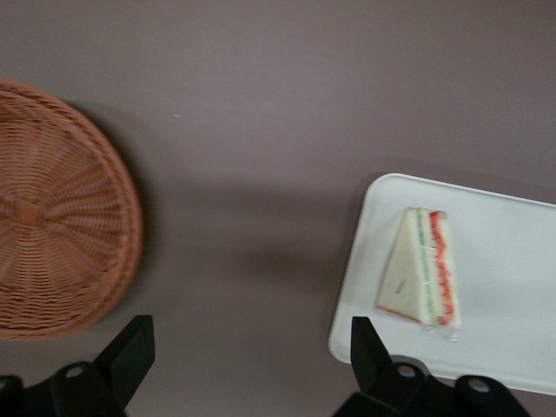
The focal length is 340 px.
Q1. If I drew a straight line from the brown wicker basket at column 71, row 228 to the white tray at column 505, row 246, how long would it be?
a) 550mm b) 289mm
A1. a)

